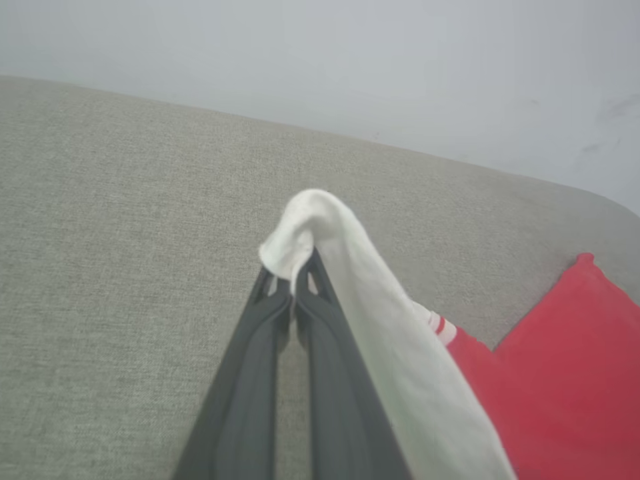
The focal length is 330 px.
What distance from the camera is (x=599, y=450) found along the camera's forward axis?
0.202 metres

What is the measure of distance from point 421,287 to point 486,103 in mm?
504

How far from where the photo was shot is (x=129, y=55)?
46.5cm

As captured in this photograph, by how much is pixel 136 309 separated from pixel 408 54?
1.768 feet

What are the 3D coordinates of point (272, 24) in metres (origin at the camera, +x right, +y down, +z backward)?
(-0.070, -0.318, -0.464)

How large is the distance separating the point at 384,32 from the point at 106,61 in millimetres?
427

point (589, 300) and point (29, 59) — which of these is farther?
point (29, 59)

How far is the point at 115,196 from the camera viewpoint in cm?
23.0

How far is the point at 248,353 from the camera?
0.217ft

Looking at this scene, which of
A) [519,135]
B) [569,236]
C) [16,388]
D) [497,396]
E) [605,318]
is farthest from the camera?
[519,135]

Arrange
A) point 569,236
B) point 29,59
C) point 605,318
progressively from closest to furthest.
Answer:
1. point 605,318
2. point 569,236
3. point 29,59

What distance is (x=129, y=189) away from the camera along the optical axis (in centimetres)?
23.9

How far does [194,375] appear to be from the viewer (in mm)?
166

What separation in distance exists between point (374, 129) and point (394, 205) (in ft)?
1.103

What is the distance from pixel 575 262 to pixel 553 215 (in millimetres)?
92

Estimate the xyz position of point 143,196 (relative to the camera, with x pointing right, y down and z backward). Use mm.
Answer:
(-133, -33, -237)

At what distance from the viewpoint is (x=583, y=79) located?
1.929ft

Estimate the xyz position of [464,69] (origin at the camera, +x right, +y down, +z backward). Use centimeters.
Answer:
(24.3, -28.9, -55.1)

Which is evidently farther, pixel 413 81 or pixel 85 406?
pixel 413 81

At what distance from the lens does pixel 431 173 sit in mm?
401

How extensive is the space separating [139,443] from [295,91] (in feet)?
1.717

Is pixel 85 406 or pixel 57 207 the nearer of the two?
pixel 85 406

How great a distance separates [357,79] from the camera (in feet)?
1.767
